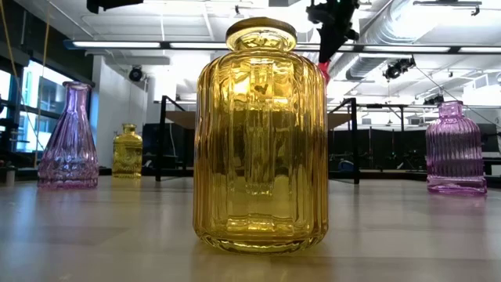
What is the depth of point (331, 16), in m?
0.539
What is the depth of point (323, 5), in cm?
61.6
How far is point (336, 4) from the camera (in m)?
0.590
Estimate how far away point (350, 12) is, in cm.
58.9
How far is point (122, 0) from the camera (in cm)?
50.9
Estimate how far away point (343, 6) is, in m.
0.583
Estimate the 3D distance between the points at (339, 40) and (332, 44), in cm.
2.8
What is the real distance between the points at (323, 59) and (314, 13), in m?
0.120
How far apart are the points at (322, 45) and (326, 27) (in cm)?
4.2
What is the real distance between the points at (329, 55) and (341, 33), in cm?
5.7
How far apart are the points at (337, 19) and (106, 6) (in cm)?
47.9
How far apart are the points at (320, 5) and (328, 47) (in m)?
0.098
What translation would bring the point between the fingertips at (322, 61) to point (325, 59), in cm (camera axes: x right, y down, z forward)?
0.6, -0.2, -0.7
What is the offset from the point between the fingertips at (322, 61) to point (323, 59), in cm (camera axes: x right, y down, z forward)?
0.1, -0.3, -0.9
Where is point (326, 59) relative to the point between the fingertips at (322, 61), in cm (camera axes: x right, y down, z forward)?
0.8, -0.3, -0.8
